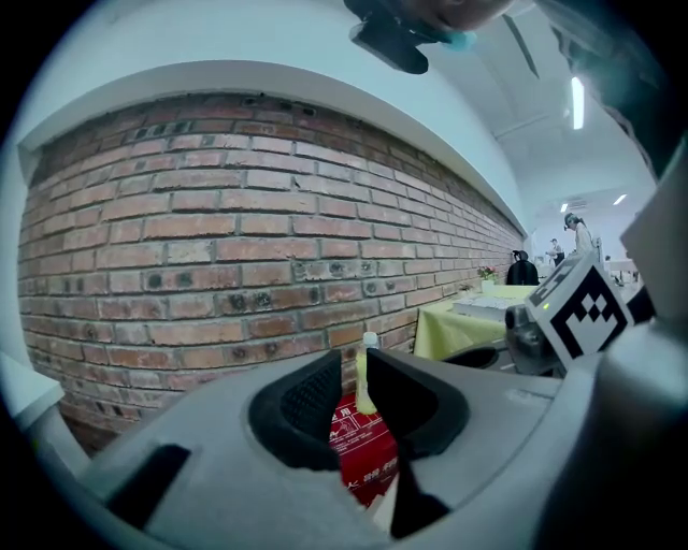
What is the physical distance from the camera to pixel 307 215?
0.393 metres

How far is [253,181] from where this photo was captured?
33.1 centimetres

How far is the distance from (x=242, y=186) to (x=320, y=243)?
0.238m

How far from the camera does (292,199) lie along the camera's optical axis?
37.5 centimetres

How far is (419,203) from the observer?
602 millimetres

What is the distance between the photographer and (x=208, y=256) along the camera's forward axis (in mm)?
286

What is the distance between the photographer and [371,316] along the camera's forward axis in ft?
1.542

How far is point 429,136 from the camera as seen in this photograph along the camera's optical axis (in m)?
0.497

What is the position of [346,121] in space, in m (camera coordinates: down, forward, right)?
(-0.533, 0.455, -0.002)

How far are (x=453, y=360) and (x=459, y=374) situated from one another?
0.130m

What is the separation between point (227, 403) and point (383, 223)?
0.534m

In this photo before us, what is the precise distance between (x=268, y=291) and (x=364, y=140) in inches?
23.21

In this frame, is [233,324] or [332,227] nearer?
[233,324]

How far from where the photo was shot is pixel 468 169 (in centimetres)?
67.7

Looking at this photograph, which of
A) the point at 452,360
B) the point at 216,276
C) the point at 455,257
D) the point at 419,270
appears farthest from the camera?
the point at 455,257

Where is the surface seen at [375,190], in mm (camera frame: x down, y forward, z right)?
(-268, 499, 93)

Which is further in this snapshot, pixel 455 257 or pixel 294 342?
pixel 455 257
